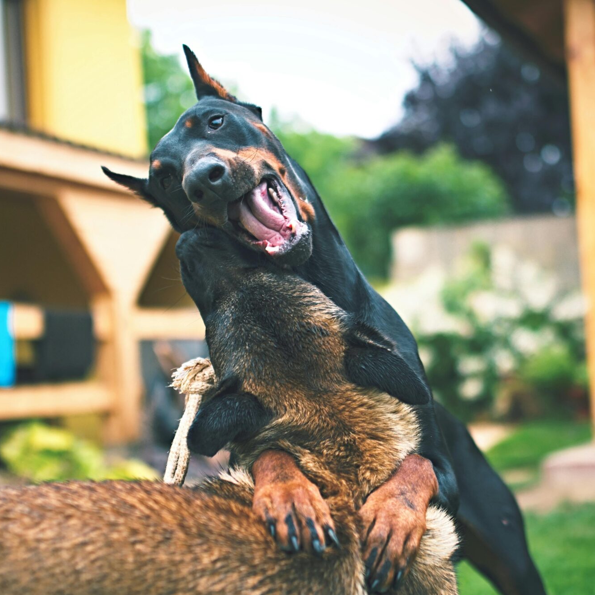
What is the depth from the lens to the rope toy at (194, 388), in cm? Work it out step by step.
Opposite edges: (192, 358), (181, 485)
Actual span across the line of sight ≈ 30.8 cm
Apparent span = √((192 − 181)² + (485 − 358)²) = 127 px
Focal length ≈ 850 px
Depth = focal length × actual span / apparent span = 850 × 30.8 / 127 = 206.1 cm
